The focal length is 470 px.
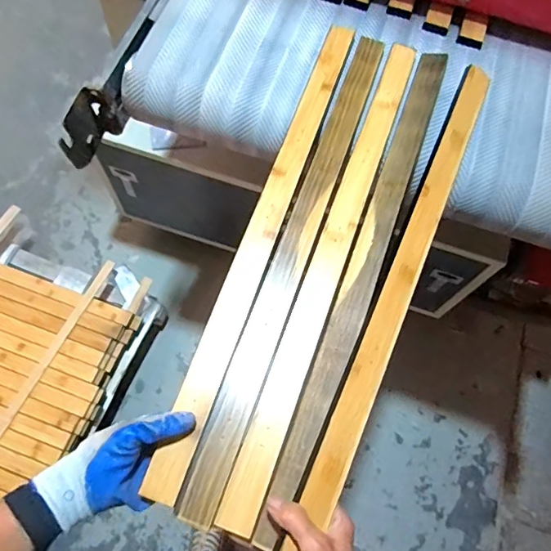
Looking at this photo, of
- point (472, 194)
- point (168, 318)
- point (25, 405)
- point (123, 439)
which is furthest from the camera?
point (168, 318)

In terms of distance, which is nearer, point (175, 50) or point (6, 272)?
point (175, 50)

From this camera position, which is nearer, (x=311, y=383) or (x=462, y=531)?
(x=311, y=383)

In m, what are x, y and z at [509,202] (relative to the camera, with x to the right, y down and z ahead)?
(0.342, -0.107, 0.685)

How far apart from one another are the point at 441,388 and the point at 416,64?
105.0 cm

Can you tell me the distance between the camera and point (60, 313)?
1.282m

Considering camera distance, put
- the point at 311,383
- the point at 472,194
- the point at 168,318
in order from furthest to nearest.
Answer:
the point at 168,318 > the point at 472,194 > the point at 311,383

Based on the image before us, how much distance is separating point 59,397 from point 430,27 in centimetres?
116.9

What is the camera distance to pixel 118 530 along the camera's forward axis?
128.3 centimetres

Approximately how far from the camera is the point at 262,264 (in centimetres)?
56.9

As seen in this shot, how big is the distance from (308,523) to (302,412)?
0.370 feet

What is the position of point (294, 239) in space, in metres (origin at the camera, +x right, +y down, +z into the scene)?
(0.024, -0.045, 0.583)

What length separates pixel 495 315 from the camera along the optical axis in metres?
1.533

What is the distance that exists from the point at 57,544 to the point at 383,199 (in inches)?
51.36

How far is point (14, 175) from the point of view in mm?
1773

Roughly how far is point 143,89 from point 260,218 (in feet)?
1.003

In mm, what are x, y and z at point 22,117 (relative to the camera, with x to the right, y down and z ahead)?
(-971, -607, 1798)

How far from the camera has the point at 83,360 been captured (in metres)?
1.238

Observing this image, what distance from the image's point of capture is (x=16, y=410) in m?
1.185

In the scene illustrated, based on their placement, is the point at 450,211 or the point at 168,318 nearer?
the point at 450,211

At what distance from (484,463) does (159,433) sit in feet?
4.074

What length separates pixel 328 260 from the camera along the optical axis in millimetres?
579

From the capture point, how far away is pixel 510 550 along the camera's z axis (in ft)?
4.296
